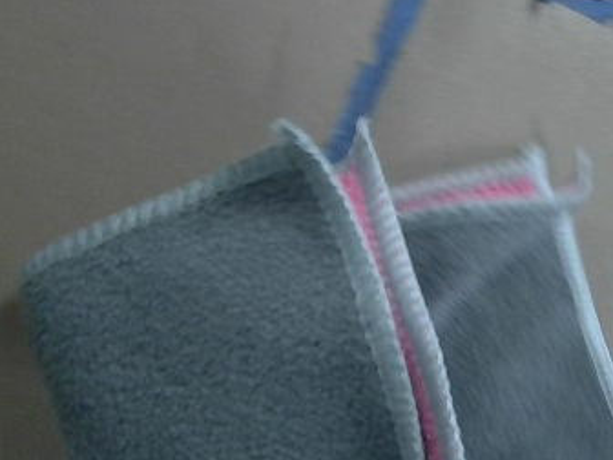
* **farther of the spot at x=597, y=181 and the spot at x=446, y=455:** the spot at x=597, y=181
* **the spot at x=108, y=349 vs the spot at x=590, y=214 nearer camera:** the spot at x=108, y=349
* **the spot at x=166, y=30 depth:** 24.3 cm
